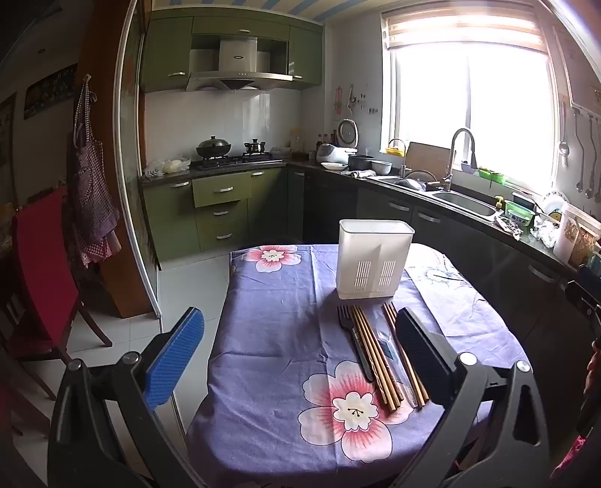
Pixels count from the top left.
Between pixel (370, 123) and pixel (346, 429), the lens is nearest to pixel (346, 429).
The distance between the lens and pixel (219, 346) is 0.37 metres.
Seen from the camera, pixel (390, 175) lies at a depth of 1.57 metres.
